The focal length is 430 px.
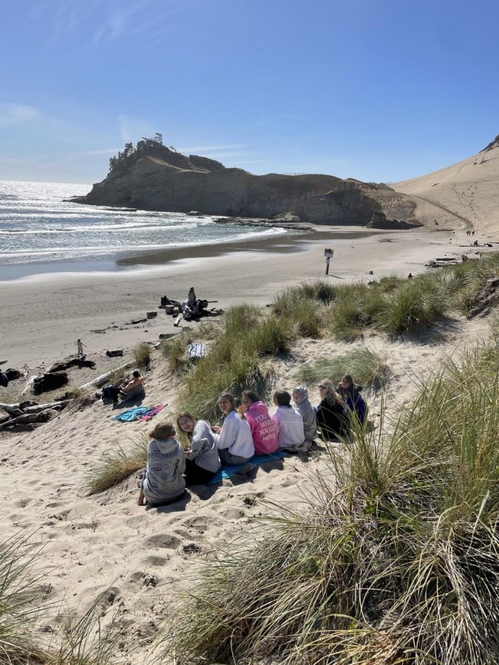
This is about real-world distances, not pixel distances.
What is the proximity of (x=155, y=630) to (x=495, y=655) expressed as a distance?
182 centimetres

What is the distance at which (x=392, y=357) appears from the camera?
6.72 metres

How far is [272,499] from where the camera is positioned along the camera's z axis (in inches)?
151

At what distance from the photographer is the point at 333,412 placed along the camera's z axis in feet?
17.1

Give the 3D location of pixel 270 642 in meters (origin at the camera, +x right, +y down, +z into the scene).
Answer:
(0.10, 1.49, 2.09)

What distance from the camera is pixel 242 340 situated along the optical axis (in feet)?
24.9

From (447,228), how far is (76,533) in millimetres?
48131

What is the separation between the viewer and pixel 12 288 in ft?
58.4

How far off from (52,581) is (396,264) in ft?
72.4

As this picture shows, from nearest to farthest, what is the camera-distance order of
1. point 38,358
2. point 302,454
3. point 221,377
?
1. point 302,454
2. point 221,377
3. point 38,358

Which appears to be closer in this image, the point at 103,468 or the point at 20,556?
the point at 20,556

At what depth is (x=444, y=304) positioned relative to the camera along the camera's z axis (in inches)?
304

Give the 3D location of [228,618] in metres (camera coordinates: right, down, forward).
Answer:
(-0.10, 1.40, 2.13)

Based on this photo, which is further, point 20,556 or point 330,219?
point 330,219

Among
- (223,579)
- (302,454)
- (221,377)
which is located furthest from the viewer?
(221,377)

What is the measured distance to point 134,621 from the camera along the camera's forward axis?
2650 mm

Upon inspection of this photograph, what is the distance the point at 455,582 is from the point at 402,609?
0.27 m

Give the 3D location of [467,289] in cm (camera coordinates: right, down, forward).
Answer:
(416, -82, 828)

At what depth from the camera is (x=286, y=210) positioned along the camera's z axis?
65.6 meters

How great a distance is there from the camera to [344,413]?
16.8ft

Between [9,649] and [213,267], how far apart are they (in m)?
22.4

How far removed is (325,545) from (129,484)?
307 centimetres

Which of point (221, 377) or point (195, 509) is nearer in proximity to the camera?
point (195, 509)
